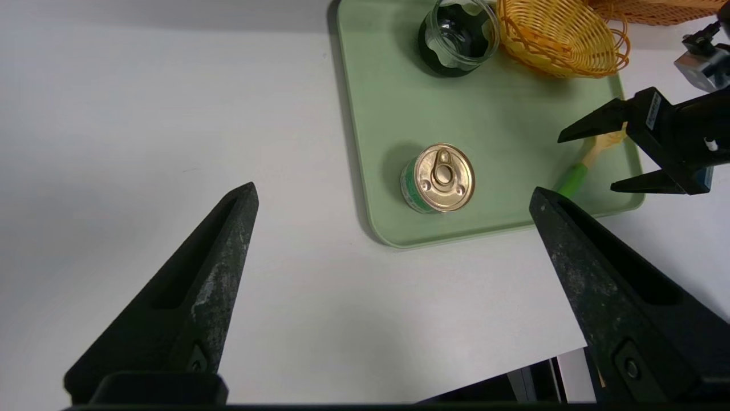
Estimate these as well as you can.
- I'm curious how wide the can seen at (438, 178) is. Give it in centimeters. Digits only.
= 7.0
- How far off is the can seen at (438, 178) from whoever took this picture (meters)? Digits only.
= 0.341
